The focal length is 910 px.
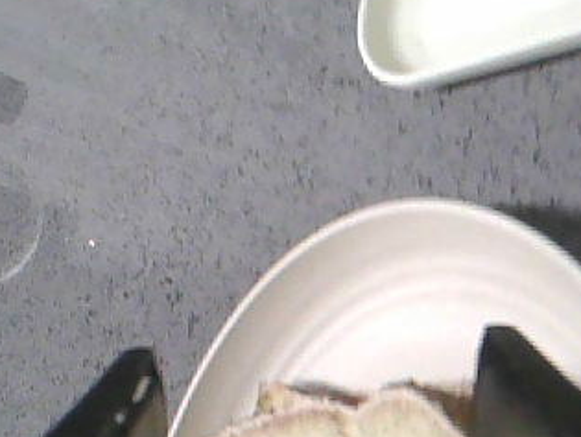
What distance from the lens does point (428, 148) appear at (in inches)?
10.87

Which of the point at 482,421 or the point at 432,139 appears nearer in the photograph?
the point at 482,421

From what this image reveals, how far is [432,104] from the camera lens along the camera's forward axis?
28.1 centimetres

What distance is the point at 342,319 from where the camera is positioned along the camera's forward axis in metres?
0.273

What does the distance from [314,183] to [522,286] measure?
0.111 meters

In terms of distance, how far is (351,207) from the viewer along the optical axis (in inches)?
11.62

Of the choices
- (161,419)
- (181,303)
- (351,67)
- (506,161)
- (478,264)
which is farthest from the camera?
(181,303)

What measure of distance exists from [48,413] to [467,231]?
24.2 centimetres

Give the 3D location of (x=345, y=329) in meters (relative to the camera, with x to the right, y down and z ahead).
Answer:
(0.016, 0.033, 0.271)

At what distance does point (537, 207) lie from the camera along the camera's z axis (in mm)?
240

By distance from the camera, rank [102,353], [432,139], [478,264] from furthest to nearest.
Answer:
[102,353] > [432,139] > [478,264]

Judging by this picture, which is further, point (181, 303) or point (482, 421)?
point (181, 303)

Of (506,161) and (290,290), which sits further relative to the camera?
(290,290)

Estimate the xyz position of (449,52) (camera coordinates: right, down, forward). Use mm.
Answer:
(50, -52, 283)

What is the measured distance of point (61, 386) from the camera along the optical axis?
0.399 metres

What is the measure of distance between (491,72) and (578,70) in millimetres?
30

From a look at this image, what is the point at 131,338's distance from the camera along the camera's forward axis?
37.1cm

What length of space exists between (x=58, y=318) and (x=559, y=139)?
0.266 meters

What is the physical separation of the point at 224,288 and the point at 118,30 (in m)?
0.215

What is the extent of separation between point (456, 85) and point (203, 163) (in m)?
0.133

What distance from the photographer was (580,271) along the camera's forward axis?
18.9cm

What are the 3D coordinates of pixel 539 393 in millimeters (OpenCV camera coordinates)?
(26, 18, 95)

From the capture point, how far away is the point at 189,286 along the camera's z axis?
1.156ft
